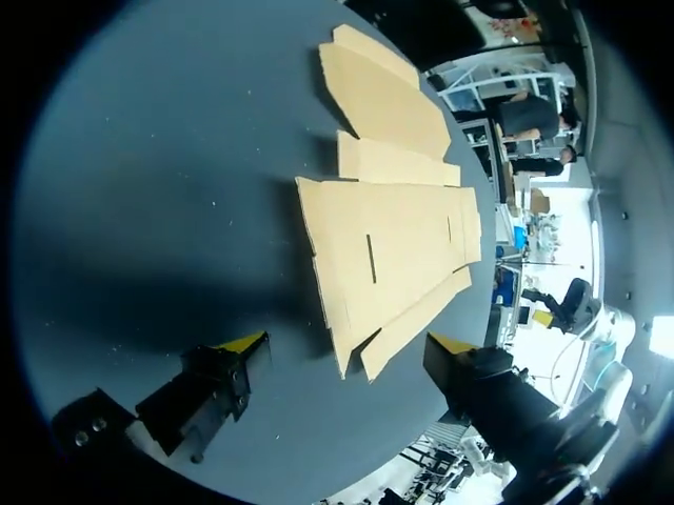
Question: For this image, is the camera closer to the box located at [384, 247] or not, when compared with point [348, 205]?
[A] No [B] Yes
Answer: [A] No

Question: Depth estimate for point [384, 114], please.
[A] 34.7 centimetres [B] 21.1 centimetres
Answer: [B] 21.1 centimetres

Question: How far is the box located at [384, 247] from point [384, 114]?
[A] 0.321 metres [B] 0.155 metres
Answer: [B] 0.155 metres

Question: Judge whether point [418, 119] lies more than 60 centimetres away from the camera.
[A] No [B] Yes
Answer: [A] No

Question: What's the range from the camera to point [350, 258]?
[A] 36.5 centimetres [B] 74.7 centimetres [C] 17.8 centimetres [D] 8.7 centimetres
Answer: [C] 17.8 centimetres

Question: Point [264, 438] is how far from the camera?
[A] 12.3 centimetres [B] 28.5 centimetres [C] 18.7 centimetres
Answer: [A] 12.3 centimetres

